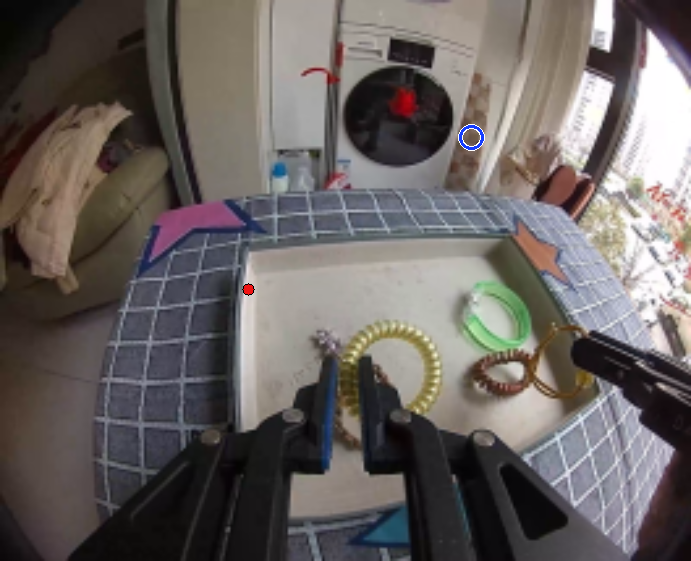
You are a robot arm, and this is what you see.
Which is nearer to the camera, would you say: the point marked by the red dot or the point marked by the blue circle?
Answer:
The point marked by the red dot
